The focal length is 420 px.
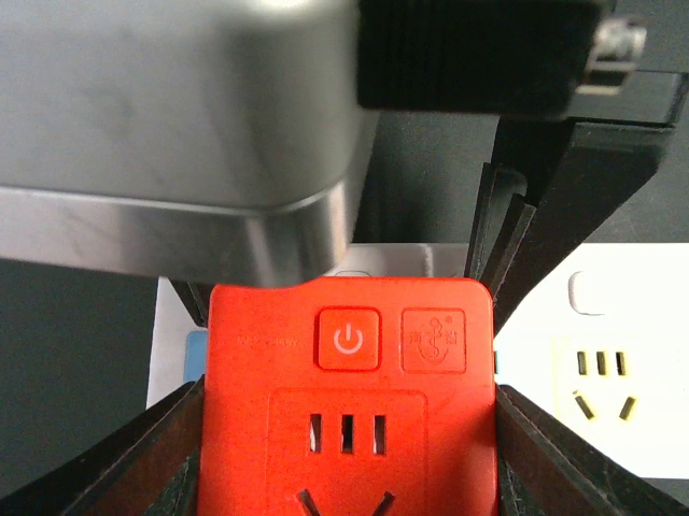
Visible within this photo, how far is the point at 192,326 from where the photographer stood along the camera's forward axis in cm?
15.7

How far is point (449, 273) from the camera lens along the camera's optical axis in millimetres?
157

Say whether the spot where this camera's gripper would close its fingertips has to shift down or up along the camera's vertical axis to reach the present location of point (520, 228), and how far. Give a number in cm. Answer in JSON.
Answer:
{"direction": "up", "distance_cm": 4.0}

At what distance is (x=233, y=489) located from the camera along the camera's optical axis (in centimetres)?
7.9

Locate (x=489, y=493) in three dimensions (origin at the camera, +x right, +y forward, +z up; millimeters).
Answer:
(28, 81, -45)

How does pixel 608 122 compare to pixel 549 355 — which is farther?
pixel 549 355

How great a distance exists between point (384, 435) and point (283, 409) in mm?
20

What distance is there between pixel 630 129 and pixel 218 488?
0.10m

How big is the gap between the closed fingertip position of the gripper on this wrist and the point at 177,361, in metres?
0.09

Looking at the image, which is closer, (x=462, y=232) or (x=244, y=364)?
(x=244, y=364)

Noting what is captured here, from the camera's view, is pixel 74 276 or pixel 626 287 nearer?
pixel 626 287

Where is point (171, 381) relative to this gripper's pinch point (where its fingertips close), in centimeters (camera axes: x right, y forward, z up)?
(-6.5, 6.1, -1.1)

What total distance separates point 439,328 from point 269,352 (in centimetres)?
3.4

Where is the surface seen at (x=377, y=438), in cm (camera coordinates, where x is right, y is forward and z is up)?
(0.6, 8.1, -3.4)

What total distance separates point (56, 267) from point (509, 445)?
0.683ft

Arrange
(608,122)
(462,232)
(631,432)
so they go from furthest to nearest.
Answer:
(462,232) → (631,432) → (608,122)

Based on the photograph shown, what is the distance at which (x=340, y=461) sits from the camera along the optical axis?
7.9 centimetres

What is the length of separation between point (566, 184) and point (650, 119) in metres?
0.02

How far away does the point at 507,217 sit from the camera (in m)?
0.10

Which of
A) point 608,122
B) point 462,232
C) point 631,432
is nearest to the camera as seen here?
point 608,122

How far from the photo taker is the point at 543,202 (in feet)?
0.28

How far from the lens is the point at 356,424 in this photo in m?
0.08

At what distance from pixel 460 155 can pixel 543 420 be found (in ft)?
0.44

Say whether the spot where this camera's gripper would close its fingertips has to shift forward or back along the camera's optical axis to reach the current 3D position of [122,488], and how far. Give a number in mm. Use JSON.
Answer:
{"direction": "back", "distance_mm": 39}

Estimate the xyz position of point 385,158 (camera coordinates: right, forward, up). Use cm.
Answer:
(1.8, 18.6, 4.5)

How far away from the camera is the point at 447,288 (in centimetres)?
8.6

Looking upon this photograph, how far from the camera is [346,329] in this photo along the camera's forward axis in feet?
0.28
